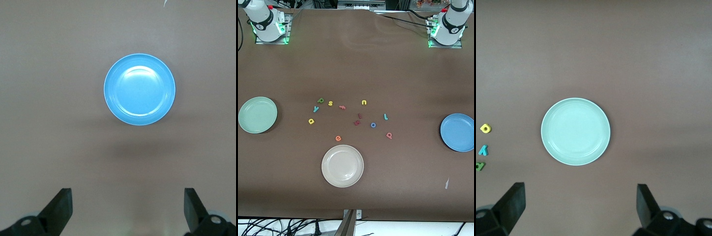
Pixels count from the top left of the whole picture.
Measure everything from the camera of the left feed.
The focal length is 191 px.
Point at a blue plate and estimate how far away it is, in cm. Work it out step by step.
Location: (139, 89)
Endpoints: (114, 64), (164, 115)
Apparent size = √((164 - 114)² + (115 - 64)²) = 71 px
True size ≈ 19.7 cm
Distance from the camera = focal length × true size / apparent size = 191 × 19.7 / 71 = 53.0 cm
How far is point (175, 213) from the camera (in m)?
0.63
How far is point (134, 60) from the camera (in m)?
0.52
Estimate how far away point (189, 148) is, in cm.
58.2
